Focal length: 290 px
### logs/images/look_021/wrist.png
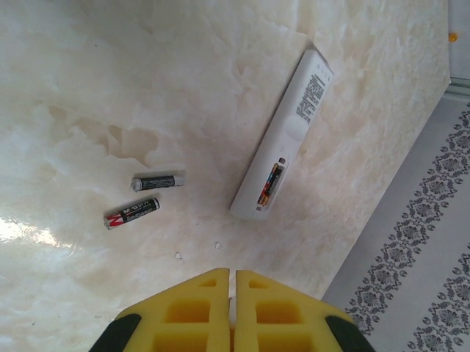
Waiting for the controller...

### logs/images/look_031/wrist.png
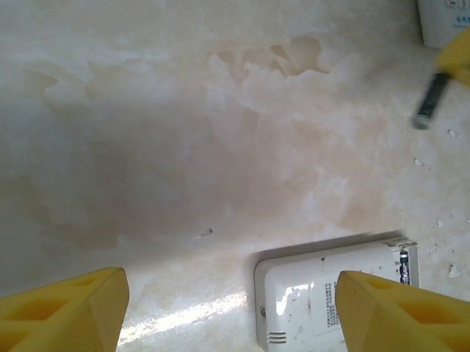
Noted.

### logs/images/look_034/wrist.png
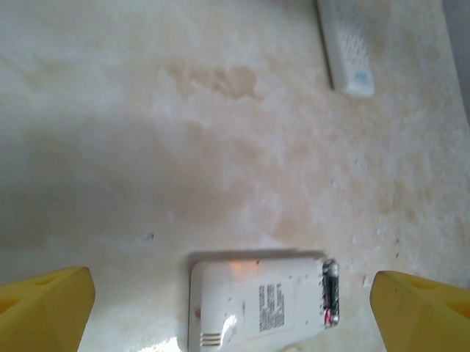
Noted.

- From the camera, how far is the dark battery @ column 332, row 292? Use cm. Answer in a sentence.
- The camera is 21.6 centimetres from the dark battery @ column 332, row 292.
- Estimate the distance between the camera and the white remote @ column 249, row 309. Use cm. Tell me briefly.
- It's roughly 16.5 centimetres from the lens.
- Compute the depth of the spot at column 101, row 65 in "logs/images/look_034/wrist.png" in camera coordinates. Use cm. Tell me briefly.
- Roughly 15.5 centimetres from the viewpoint.
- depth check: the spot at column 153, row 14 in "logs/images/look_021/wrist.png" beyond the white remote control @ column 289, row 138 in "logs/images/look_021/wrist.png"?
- no
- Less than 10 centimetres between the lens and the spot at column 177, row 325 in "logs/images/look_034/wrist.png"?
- no
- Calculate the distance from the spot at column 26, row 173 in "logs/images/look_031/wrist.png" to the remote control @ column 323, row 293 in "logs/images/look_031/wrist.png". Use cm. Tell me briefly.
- Straight line: 16.5 centimetres.
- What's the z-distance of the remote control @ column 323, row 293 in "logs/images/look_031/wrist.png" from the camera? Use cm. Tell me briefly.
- Its depth is about 16.5 centimetres.
